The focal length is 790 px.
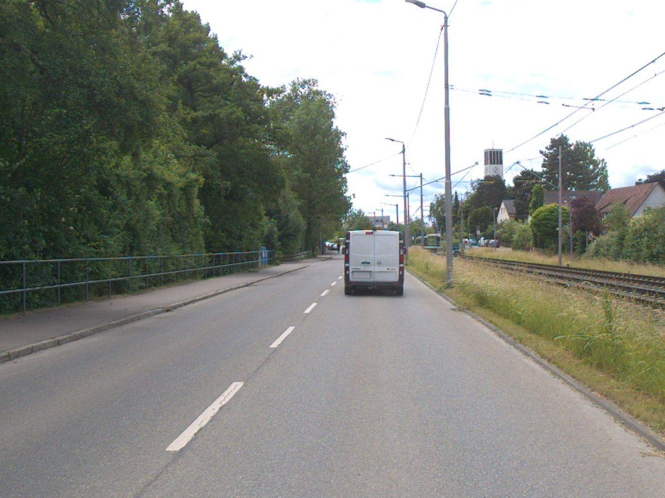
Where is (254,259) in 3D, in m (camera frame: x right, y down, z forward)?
(-5.42, 0.71, 55.53)

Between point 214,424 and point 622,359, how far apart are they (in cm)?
473

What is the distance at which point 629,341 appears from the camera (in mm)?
8810

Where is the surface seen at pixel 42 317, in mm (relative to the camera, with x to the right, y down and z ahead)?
(-6224, 1416, 17437)

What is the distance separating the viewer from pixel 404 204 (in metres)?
58.1

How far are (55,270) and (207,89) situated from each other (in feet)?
96.8

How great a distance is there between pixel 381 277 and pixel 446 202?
396 centimetres

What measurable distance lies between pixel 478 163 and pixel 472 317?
42.0 meters

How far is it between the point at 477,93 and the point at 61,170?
13.0 m

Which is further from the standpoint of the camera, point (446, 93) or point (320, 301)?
point (446, 93)

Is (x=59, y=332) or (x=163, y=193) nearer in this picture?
(x=59, y=332)

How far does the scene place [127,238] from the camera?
1047 inches

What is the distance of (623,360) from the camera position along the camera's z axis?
8960 mm

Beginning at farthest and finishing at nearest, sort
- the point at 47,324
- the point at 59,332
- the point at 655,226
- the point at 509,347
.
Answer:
the point at 655,226 > the point at 47,324 > the point at 59,332 > the point at 509,347

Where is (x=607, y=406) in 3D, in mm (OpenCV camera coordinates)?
(2707, 1480, 7574)

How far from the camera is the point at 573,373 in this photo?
9241 mm

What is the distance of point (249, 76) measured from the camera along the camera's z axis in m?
47.3

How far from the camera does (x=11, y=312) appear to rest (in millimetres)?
18289

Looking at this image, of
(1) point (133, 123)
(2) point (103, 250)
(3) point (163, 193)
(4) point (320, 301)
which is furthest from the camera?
(3) point (163, 193)

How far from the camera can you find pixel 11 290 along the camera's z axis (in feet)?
58.4

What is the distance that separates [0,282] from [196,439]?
1336cm

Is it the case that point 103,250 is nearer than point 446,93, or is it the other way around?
point 103,250

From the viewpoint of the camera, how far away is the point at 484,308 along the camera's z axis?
18542 mm
